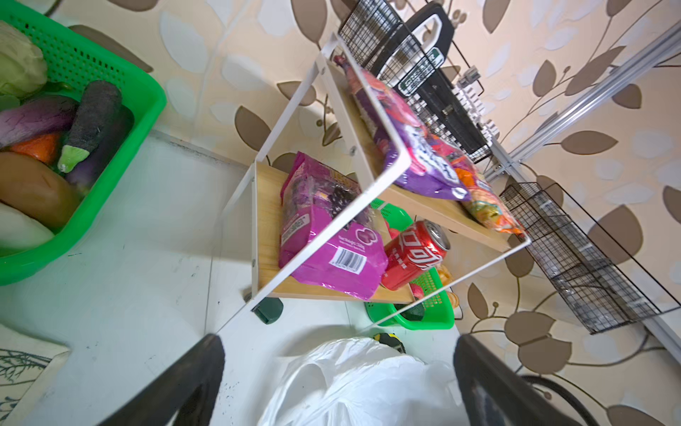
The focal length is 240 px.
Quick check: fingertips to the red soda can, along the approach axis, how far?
Around 219 mm to go.
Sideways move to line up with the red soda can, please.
Something like 114 mm right.
